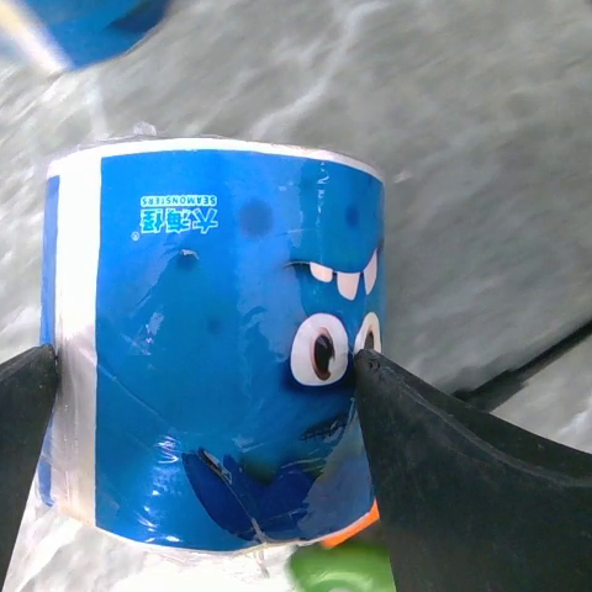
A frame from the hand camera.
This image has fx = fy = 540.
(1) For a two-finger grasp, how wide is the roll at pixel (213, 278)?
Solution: Around 3.7 inches.
